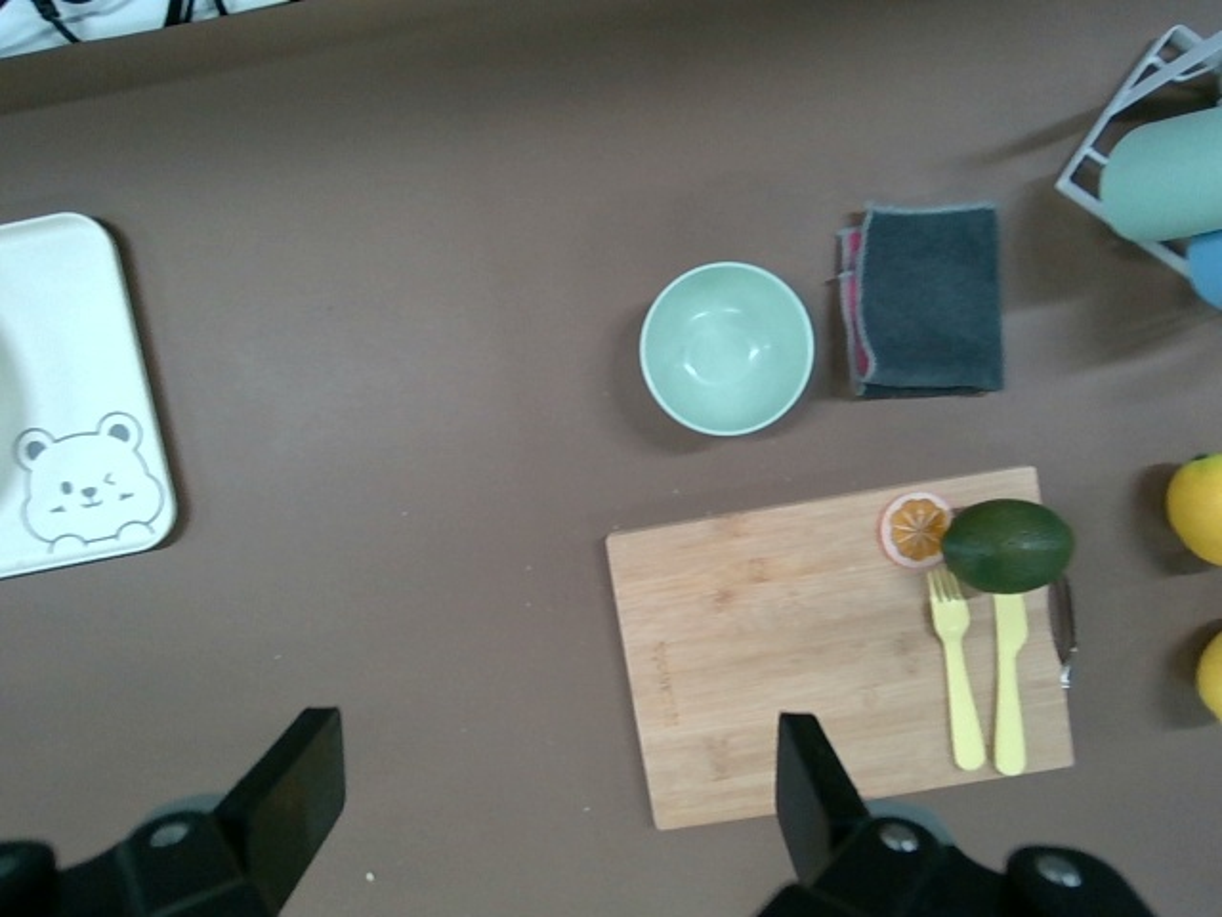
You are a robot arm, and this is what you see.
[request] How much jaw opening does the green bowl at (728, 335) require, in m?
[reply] Around 0.12 m.
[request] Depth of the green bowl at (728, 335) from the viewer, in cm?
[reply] Around 55 cm.
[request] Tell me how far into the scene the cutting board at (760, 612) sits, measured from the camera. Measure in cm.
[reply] Around 56 cm.
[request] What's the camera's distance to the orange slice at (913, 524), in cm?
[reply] Around 55 cm.
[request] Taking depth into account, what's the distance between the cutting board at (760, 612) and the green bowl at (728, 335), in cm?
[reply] Around 21 cm.
